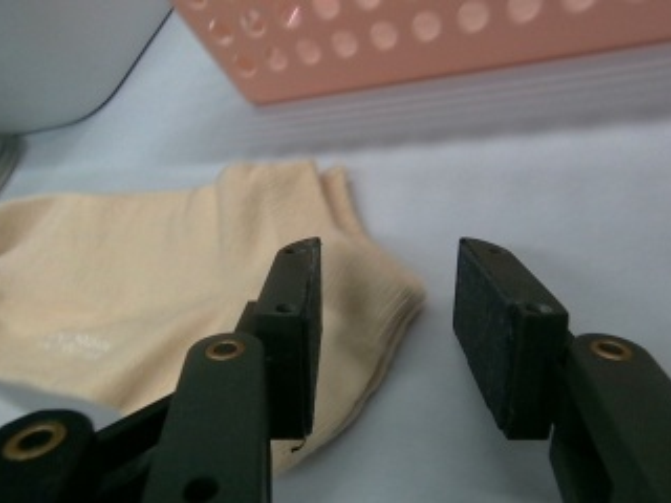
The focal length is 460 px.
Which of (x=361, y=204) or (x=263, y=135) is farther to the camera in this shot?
(x=263, y=135)

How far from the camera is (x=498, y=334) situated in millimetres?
74

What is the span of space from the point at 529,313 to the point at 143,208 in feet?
0.51

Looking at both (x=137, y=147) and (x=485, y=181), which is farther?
(x=137, y=147)

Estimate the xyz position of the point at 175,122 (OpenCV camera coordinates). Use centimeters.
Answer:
(-7.9, -6.3, 22.7)

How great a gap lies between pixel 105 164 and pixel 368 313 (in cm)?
18.8

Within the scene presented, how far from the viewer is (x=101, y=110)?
271 mm

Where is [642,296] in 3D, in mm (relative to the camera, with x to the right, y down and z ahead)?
(68, 10, 98)

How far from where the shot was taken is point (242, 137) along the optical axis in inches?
7.72

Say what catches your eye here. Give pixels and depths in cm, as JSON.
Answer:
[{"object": "sock", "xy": [149, 273], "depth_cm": 16.1}]

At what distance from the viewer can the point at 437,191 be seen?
13.7cm

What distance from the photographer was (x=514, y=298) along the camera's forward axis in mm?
71

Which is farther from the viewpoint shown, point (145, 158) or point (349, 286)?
point (145, 158)

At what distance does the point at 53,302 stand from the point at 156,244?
0.04 m

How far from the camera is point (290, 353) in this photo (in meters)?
0.07

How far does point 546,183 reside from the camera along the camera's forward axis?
0.12m

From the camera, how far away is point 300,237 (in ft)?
0.44

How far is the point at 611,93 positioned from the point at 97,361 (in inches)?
6.65
